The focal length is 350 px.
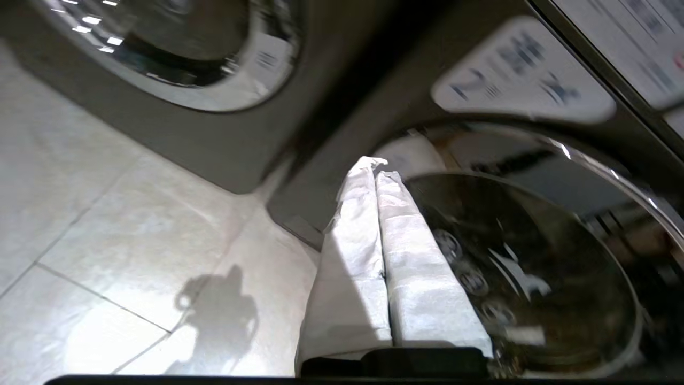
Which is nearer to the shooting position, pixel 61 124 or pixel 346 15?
pixel 346 15

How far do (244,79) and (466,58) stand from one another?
13.95 inches

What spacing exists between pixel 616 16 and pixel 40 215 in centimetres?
114.8

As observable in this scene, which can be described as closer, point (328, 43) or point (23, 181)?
point (328, 43)

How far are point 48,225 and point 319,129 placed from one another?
0.726 metres

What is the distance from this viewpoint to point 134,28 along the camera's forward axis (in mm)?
566

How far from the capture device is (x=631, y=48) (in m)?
0.357

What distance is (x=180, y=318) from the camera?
897 millimetres

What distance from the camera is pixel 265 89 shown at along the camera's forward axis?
603 millimetres

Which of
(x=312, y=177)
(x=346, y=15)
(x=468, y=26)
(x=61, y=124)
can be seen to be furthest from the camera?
(x=61, y=124)

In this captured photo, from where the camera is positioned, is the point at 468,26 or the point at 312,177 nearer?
the point at 468,26

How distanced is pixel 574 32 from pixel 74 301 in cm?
106.7

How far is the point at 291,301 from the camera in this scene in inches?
40.92

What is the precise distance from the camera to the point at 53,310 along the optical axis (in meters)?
0.793

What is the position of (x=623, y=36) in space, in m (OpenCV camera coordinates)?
(0.288, -0.163, 0.352)

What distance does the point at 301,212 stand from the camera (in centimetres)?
92.5

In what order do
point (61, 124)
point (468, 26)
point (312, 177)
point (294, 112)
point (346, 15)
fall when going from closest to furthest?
point (468, 26) → point (346, 15) → point (294, 112) → point (312, 177) → point (61, 124)

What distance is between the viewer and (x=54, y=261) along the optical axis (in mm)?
826

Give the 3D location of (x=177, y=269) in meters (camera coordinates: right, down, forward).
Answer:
(-0.441, 0.196, 0.936)

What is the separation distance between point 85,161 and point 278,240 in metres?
0.566

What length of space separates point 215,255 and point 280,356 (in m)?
0.337

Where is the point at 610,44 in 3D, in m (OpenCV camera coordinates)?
(0.282, -0.158, 0.360)

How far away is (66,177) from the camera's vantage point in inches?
35.37
